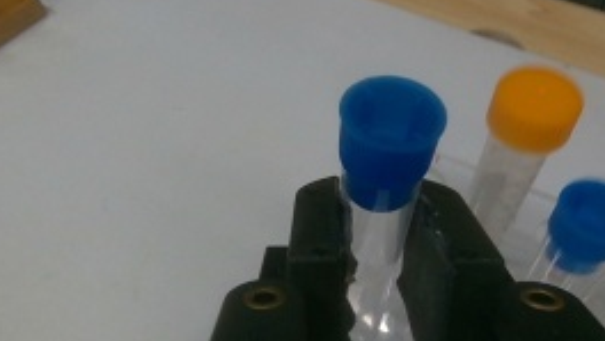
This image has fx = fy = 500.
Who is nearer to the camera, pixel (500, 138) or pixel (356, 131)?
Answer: Pixel (356, 131).
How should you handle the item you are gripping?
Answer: Gently, keeping it upright
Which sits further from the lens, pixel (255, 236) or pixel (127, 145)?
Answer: Pixel (127, 145).
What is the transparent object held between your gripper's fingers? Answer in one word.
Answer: Tube
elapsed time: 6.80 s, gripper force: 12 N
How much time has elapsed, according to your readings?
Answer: The elapsed time is 6.80 s.
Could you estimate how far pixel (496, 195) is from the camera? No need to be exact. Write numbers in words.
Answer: Fourteen centimetres.
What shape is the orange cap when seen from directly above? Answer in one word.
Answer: Circular
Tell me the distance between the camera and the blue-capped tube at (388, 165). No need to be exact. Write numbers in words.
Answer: Seven centimetres.
